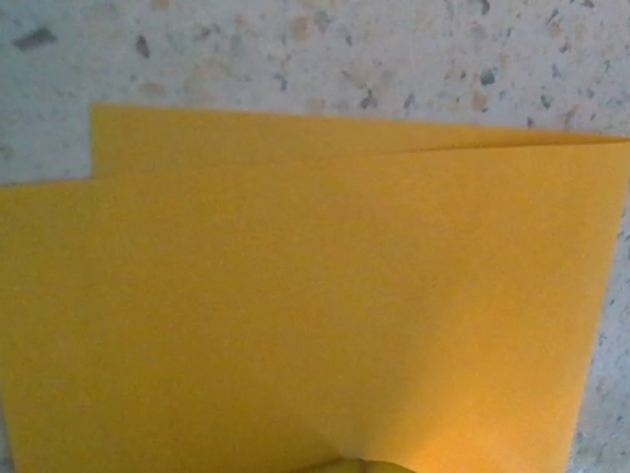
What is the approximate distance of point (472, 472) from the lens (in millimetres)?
107

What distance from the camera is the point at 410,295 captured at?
0.087m

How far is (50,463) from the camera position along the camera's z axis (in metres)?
0.063

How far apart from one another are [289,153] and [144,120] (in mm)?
17

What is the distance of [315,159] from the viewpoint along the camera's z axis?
0.238 ft

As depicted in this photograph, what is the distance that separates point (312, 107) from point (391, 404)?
4.8 cm

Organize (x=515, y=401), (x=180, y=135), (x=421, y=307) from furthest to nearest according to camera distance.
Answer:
(x=515, y=401)
(x=421, y=307)
(x=180, y=135)

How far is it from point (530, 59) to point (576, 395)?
0.249ft

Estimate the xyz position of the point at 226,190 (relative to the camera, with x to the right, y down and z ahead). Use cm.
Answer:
(-1.0, -0.5, 6.7)

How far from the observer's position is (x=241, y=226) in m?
0.069

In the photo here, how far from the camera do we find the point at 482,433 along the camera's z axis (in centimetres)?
10.6

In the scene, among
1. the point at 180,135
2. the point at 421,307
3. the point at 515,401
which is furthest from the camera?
the point at 515,401

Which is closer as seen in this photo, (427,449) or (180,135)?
(180,135)

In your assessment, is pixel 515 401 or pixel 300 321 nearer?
pixel 300 321

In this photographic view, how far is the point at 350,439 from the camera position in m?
0.088

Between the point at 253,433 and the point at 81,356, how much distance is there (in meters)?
0.026

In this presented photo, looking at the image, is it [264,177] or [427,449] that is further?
[427,449]

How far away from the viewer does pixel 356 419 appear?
0.087m

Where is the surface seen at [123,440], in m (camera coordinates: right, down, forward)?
(-0.022, 0.024, 0.067)

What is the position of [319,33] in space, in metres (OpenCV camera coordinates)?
(0.001, -0.023, 0.069)

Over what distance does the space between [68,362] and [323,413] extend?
37mm

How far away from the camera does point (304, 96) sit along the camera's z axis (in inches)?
2.75
